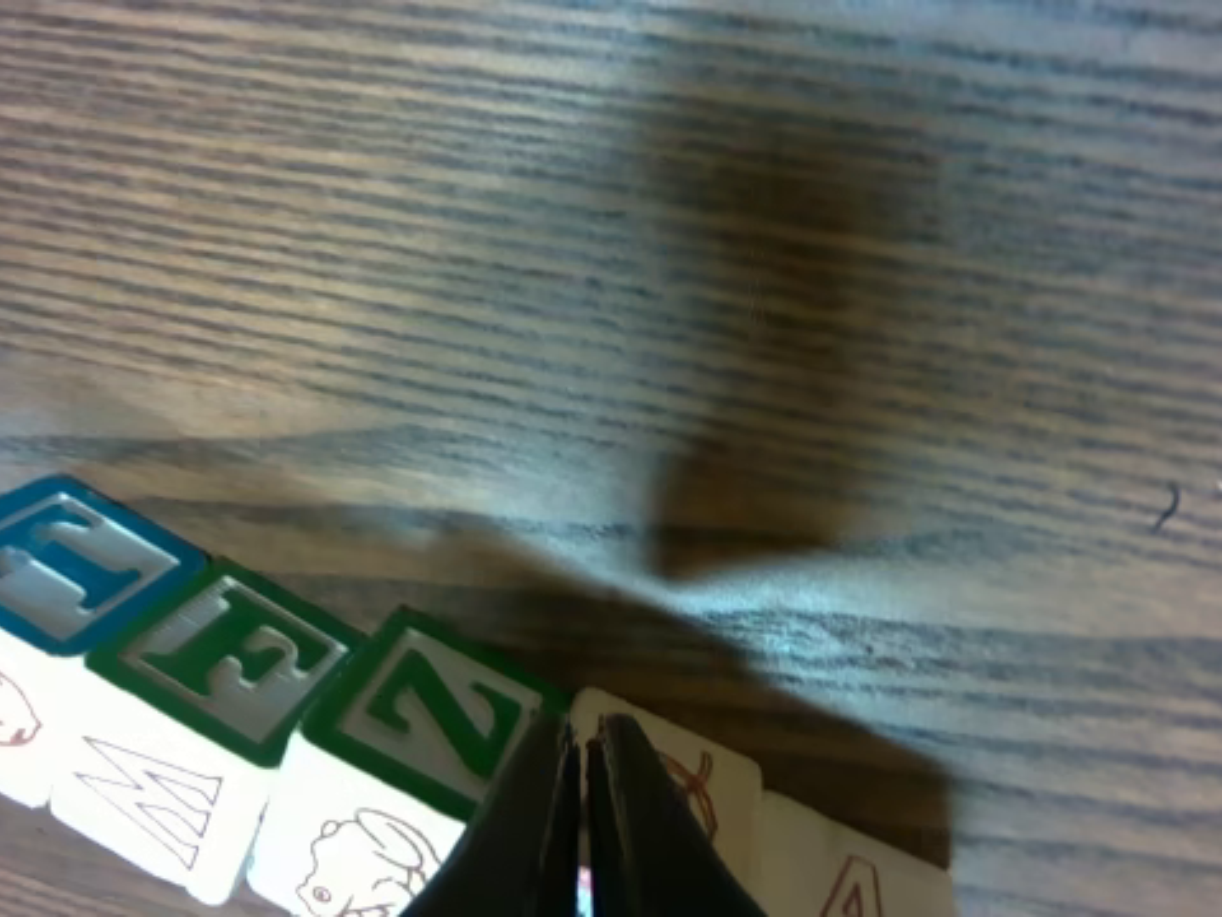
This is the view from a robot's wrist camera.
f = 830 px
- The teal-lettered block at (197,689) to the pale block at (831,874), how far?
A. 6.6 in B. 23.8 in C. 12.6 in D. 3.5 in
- D
